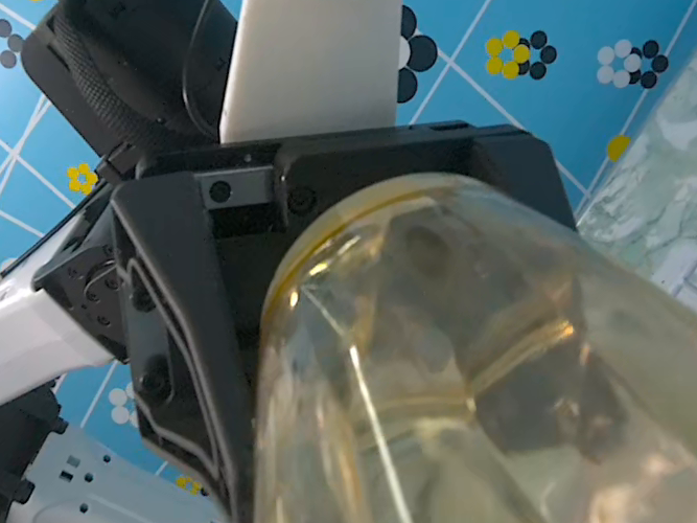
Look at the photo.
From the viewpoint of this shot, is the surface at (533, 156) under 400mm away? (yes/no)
yes
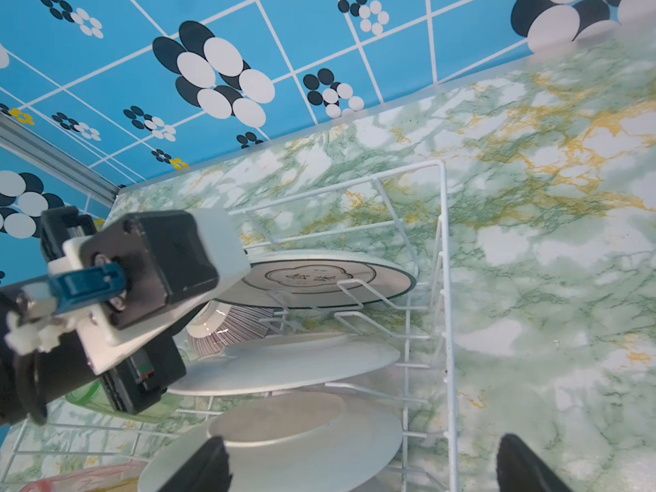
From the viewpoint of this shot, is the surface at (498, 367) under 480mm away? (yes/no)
yes
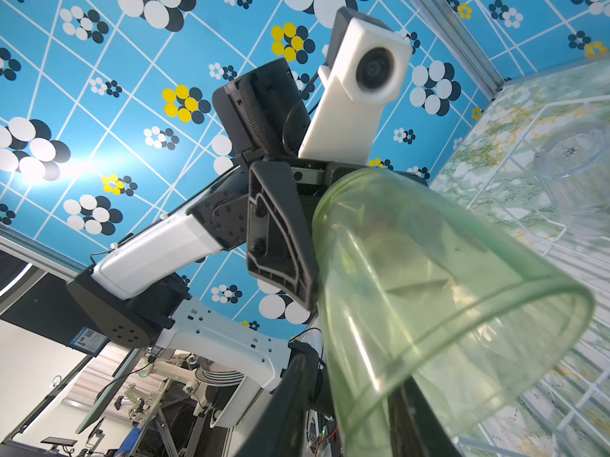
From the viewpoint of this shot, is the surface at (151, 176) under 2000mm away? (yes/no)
yes
